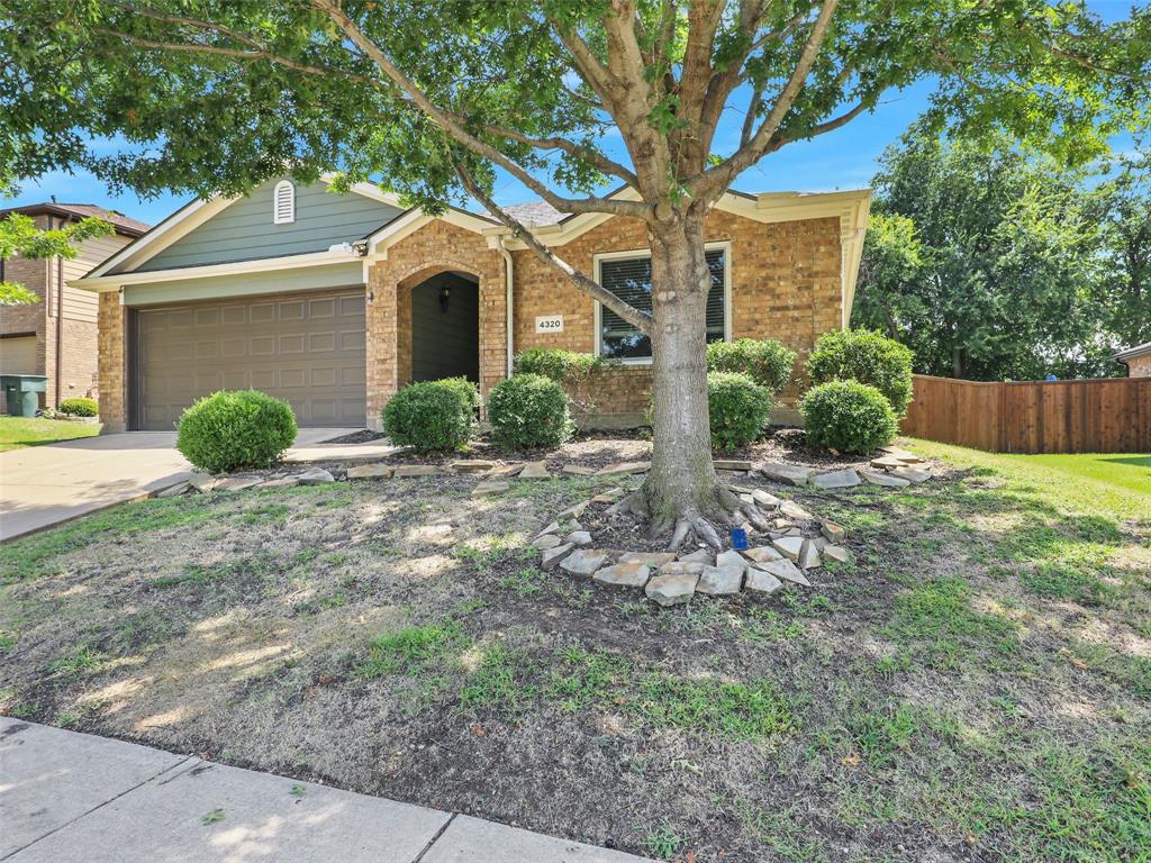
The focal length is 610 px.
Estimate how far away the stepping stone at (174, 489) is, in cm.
614.1
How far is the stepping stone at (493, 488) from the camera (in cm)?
530.1
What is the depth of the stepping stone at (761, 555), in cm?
353.7
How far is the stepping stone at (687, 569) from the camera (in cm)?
339.1
